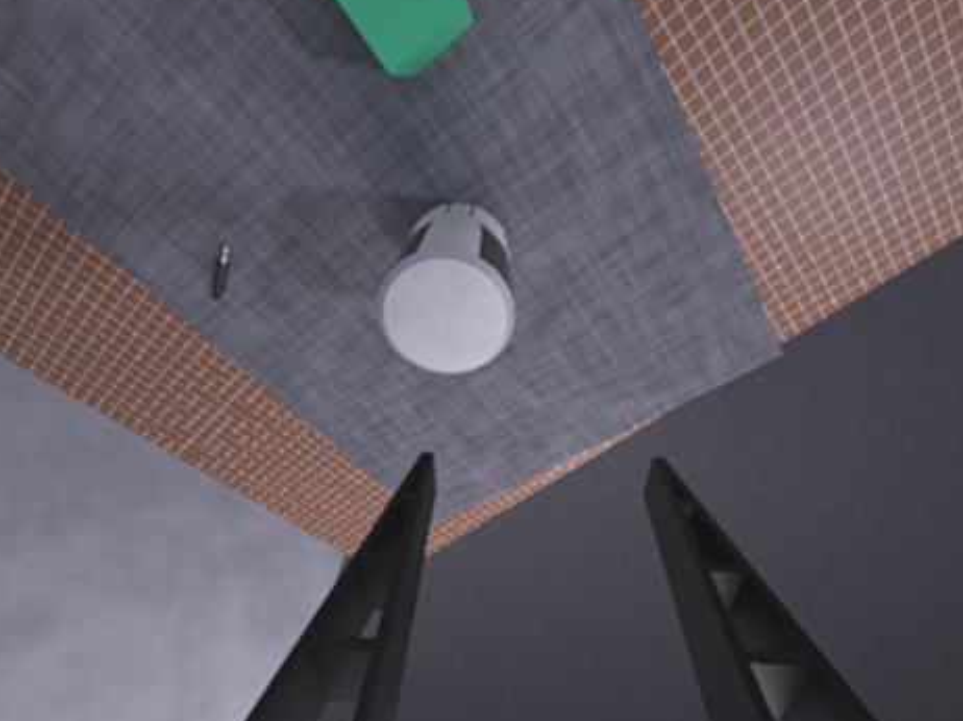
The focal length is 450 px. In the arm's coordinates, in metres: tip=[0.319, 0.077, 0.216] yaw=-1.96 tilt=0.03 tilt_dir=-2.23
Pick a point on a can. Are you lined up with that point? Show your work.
Can: at (451, 290)
Going straight down, the gripper lands at: (515, 245)
Error right in the image ~ -0.036 m
Error up in the image ~ 0.010 m, after correcting for the viewing angle (in raw pixels, the point is below the landing spot)
Image right, in the arm's axes = (cos(yaw), sin(yaw)) = (cos(-1.96), sin(-1.96)) = (-0.379, -0.925)
Image up, in the arm's axes = (-sin(yaw), cos(yaw)) = (0.925, -0.379)
Move = error right * image right + error up * image up = -0.036 * (-0.379, -0.925) + 0.010 * (0.925, -0.379) = (0.023, 0.030) m
Goal = tip + move = (0.319, 0.077) + (0.023, 0.030) = (0.342, 0.107) m
Distance to move = sqrt(0.023**2 + 0.030**2) = 0.038 m
Lined up (within 0.02 m)? 0.038 >= 0.02, so no
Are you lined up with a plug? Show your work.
Plug: at (219, 276)
Going straight down, the gripper lands at: (515, 245)
Error right in the image ~ -0.219 m
Error up in the image ~ -0.023 m
Image right, in the arm's axes = (cos(yaw), sin(yaw)) = (cos(-1.96), sin(-1.96)) = (-0.379, -0.925)
Image up, in the arm's axes = (-sin(yaw), cos(yaw)) = (0.925, -0.379)
Move = error right * image right + error up * image up = -0.219 * (-0.379, -0.925) + (-0.023) * (0.925, -0.379) = (0.062, 0.211) m
Goal = tip + move = (0.319, 0.077) + (0.062, 0.211) = (0.381, 0.288) m
Distance to move = sqrt(0.062**2 + 0.211**2) = 0.220 m
Lined up (within 0.02 m)? 0.220 >= 0.02, so no
